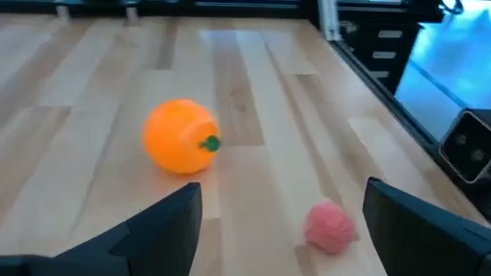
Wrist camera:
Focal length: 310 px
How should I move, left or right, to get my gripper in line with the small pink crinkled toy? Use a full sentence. Aligning the TCP with the small pink crinkled toy requires a shift to the right.
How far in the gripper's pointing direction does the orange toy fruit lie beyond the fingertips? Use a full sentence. Along the gripper's pointing direction, the orange toy fruit lies ahead of the fingertips by 0.109 m.
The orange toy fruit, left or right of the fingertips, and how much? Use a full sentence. Lining my fingers up with the orange toy fruit takes a sideways move of 0.059 m left.
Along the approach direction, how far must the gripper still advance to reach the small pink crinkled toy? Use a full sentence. The axial distance from the jaws to the small pink crinkled toy is 0.061 m.
